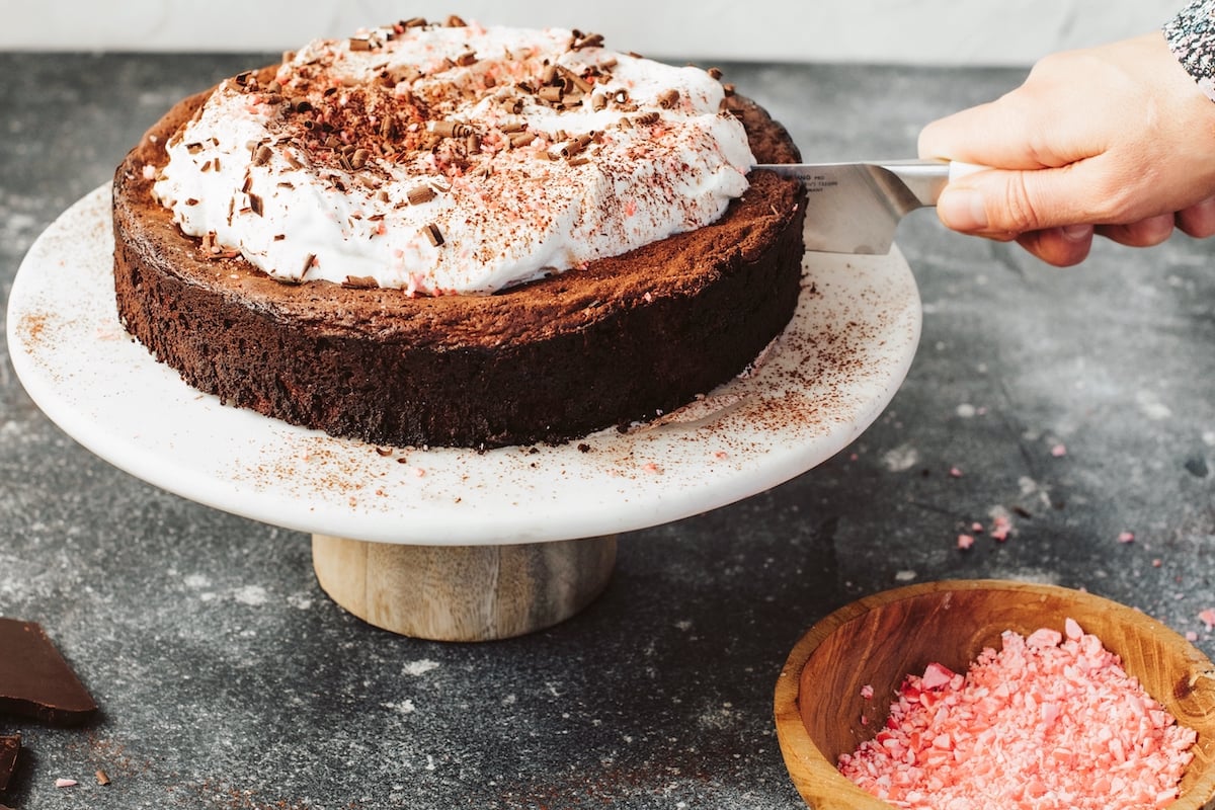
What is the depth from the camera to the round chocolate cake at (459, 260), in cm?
88.1
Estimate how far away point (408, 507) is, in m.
0.888
